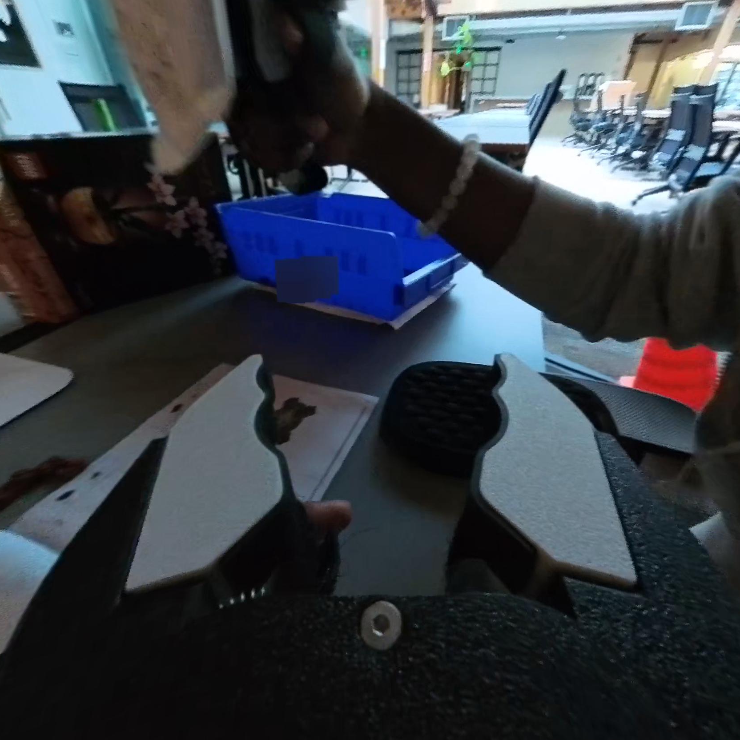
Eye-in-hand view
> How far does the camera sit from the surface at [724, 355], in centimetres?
It's about 104.3 cm away.
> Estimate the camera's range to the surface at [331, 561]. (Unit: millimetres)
Around 205 mm.
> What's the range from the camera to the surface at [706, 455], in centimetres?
Approximately 21.9 cm.
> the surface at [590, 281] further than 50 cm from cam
no
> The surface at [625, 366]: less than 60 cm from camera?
no
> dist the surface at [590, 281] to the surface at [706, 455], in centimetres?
About 14.2 cm apart.
